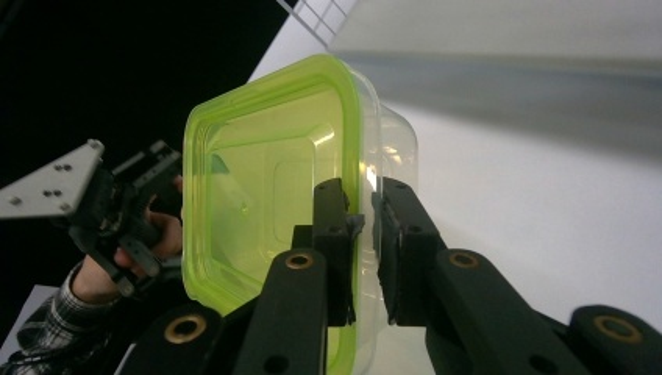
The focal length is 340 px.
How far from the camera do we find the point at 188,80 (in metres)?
1.125

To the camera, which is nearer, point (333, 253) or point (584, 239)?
point (333, 253)

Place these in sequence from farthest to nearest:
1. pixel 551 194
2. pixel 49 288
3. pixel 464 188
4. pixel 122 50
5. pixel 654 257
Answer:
pixel 49 288 → pixel 122 50 → pixel 464 188 → pixel 551 194 → pixel 654 257

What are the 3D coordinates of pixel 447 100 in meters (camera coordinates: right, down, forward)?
(0.083, -0.062, 0.242)

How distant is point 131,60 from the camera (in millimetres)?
1023

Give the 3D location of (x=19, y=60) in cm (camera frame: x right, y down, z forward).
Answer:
(-81.5, -33.3, 88.6)

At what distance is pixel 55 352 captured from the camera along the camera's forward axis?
36.9cm

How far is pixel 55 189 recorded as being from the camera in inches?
9.61

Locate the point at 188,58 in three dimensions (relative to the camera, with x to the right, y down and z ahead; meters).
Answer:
(-0.464, -0.419, 1.102)

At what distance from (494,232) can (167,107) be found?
1171 millimetres

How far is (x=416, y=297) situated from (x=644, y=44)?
17.2 cm

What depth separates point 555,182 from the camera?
17.2 centimetres

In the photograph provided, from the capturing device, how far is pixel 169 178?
0.311m

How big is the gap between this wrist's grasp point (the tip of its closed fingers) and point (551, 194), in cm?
11.8

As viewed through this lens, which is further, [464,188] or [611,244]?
[464,188]

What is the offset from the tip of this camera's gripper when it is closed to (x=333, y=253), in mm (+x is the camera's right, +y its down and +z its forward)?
(-8, 9, -33)

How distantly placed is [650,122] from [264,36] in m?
1.213

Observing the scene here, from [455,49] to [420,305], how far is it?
0.210 metres

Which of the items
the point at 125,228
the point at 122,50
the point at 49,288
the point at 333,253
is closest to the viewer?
the point at 333,253

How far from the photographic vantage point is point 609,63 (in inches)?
6.54

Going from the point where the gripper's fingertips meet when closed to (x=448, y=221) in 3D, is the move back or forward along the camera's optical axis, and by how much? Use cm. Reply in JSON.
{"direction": "forward", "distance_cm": 9.1}

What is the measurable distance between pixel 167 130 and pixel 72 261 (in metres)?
0.550

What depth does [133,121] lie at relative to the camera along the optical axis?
1090 mm

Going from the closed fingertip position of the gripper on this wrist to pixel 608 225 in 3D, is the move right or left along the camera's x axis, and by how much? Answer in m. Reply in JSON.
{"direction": "right", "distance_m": 0.115}

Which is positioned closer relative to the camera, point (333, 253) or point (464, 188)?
point (333, 253)

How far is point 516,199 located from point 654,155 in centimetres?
5.8

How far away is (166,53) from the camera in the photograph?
3.498 feet
